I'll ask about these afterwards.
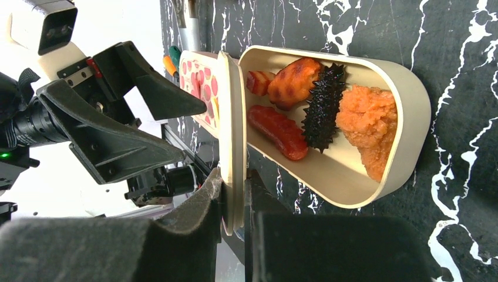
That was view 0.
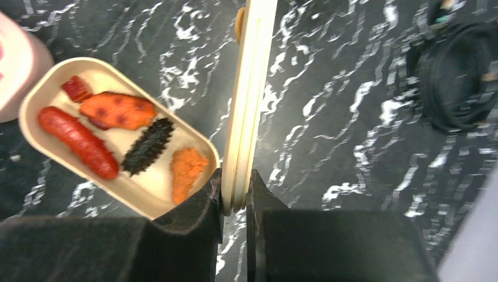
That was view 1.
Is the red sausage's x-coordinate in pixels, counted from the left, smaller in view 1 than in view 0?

Yes.

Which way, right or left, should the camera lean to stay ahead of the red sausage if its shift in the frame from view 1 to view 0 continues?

Right.

